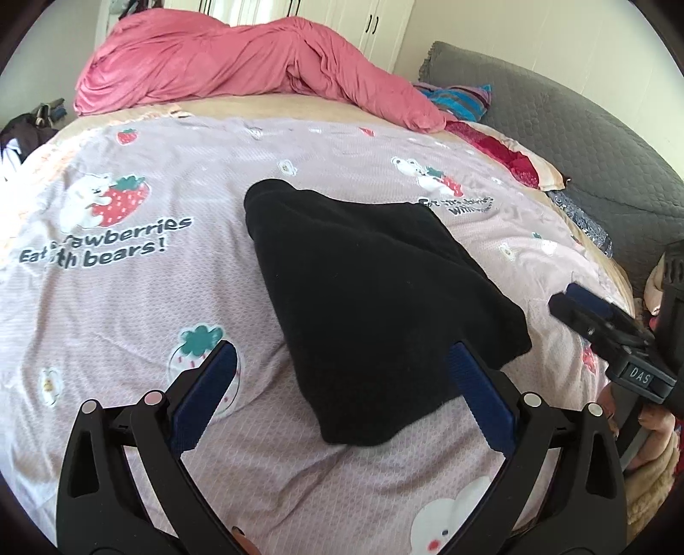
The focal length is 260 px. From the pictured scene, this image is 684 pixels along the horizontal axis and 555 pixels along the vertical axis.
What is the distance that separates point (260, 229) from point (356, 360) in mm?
133

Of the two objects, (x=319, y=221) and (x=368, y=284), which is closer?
(x=368, y=284)

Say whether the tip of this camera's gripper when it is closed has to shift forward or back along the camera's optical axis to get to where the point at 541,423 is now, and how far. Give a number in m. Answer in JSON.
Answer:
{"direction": "back", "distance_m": 0.082}

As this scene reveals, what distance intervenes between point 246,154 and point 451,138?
0.911 metres

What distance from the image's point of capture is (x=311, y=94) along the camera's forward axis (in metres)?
1.003

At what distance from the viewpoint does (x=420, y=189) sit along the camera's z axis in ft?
1.416

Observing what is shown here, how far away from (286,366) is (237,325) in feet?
0.173

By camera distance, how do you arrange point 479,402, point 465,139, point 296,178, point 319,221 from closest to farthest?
point 479,402
point 319,221
point 296,178
point 465,139

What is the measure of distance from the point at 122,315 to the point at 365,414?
0.207m

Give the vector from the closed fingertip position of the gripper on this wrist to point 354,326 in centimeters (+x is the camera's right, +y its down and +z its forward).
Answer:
(0.8, -0.3, 2.3)

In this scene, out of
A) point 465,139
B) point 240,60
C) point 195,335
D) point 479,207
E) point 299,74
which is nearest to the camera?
point 195,335

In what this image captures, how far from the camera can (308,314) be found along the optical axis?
159 mm

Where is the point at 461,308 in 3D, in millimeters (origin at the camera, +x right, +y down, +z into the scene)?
(87, 27, 179)

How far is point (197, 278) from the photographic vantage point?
0.698ft

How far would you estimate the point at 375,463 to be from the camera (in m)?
0.136

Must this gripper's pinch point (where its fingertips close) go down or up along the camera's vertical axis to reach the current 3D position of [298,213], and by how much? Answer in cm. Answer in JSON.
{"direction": "up", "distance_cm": 8.5}

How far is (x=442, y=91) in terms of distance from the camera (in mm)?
1239

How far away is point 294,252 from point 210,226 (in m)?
0.136

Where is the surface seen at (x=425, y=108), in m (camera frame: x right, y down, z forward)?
(0.360, -0.710, 0.941)

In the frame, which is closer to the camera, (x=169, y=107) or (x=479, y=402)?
(x=479, y=402)

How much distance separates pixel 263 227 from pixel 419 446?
8.19 inches

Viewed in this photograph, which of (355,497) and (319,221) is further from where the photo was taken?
(319,221)

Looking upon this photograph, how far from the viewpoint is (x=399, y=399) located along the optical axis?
0.138 metres

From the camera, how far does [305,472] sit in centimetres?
12.4

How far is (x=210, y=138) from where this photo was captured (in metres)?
0.405

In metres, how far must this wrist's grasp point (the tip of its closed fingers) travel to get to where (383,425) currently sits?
0.059

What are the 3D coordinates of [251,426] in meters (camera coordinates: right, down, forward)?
(-0.058, 0.099, 0.141)
